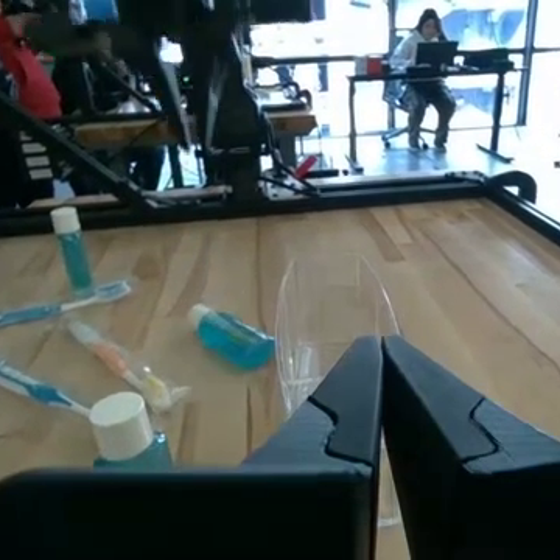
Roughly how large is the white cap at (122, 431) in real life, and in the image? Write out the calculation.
Physical span ≈ 2.7 cm
Edges: (113, 396), (130, 457)
Span in the image = √((130 − 113)² + (457 − 396)²) = 63 px
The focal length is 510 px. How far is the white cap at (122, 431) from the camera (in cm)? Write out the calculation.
Distance = focal length × physical span ÷ span in the image = 510 × 2.7 ÷ 63 = 21.9 cm
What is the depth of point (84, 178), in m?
0.664
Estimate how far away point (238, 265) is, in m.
0.565
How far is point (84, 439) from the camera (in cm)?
32.4
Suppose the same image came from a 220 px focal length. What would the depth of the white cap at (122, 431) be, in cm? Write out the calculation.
Distance = focal length × physical span ÷ span in the image = 220 × 2.7 ÷ 63 = 9.4 cm
